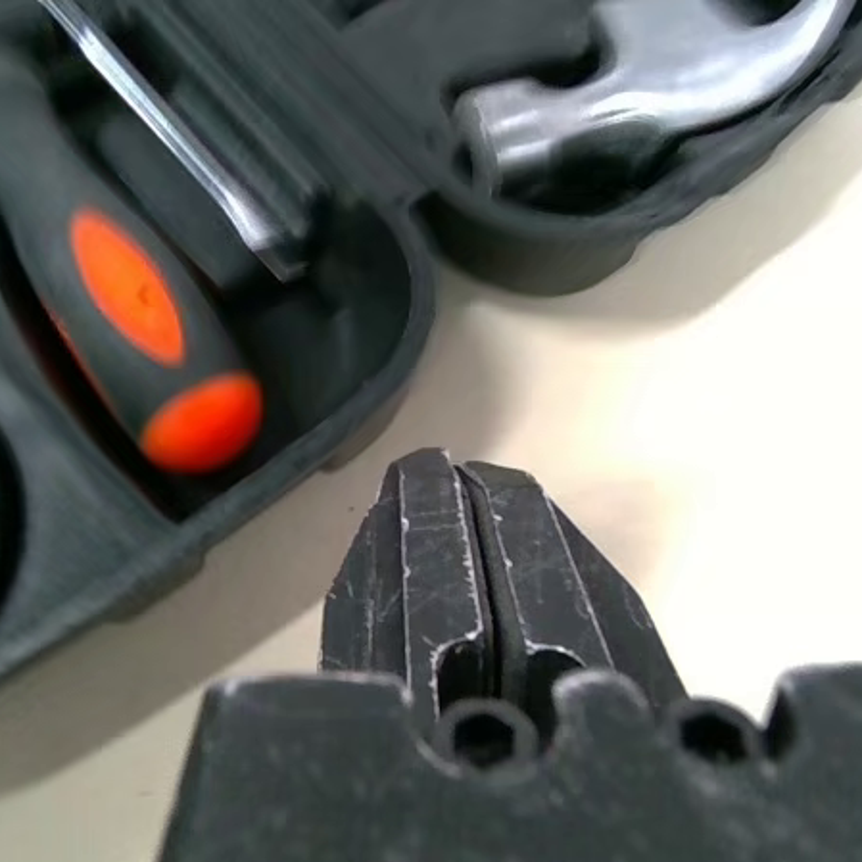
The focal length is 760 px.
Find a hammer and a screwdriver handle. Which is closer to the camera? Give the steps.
Hammer: pixel (688, 66), depth ≈ 16.2 cm
Screwdriver handle: pixel (150, 344), depth ≈ 13.6 cm
Depths: 13.6 < 16.2
Closer to the camera: screwdriver handle
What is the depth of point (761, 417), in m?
0.144
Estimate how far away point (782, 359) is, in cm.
14.8
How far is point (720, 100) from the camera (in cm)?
15.8
